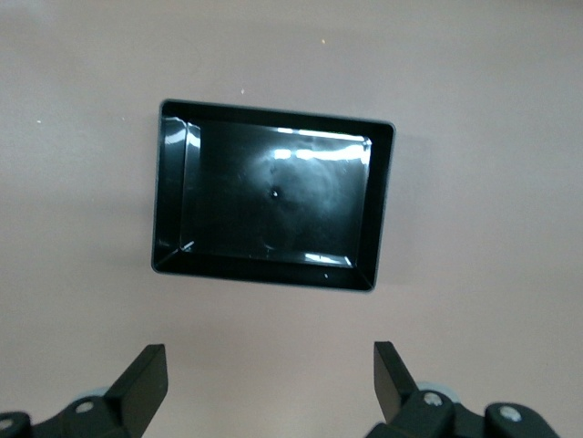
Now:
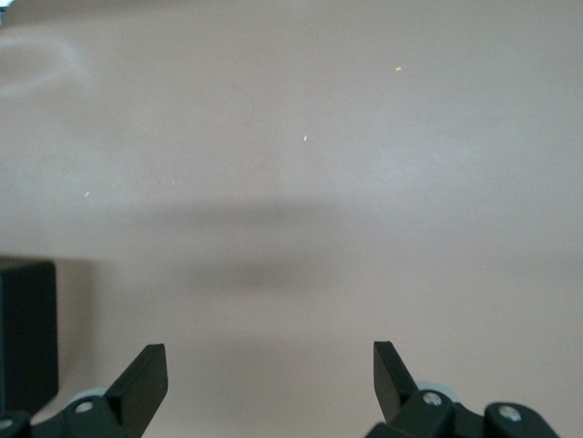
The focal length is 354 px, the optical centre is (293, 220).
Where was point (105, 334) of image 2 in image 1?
[49, 253]
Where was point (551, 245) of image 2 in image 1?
[431, 197]
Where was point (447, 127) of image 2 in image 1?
[359, 94]
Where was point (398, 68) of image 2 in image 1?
[324, 41]
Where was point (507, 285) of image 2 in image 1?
[396, 227]
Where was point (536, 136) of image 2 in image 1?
[425, 109]
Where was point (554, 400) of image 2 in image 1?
[423, 319]
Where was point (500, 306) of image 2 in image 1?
[389, 244]
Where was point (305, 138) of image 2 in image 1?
[242, 91]
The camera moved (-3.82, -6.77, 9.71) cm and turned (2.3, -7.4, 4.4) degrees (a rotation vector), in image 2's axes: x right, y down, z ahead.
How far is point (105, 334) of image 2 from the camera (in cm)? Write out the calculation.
Same point in image 1: (49, 253)
Lens distortion: small
Corrected for the turn = (49, 253) rotated by (-2.3, 7.4, -4.4) degrees = (114, 280)
Disparity in y = 280 - 334 = -54 px
Pixels from centre = 280 - 220 = 60 px
Depth = (focal length × move down - pixels from centre × move ahead) / disparity = (354 × (-6.77) - 60 × 9.71) / (-54) = (-2396.58 - 582.6) / (-54) = -2979.18 / (-54) = 55.2 cm
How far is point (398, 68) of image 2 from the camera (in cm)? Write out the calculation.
Same point in image 1: (324, 41)
Lens distortion: small
Corrected for the turn = (324, 41) rotated by (-2.3, 7.4, -4.4) degrees = (356, 52)
Disparity in x = 356 - 398 = -42 px
Pixels from centre = 356 - 293 = 63 px
Depth = (focal length × move right - pixels from centre × move ahead) / disparity = (354 × (-3.82) - 63 × 9.71) / (-42) = (-1352.28 - 611.73) / (-42) = -1964.01 / (-42) = 46.8 cm
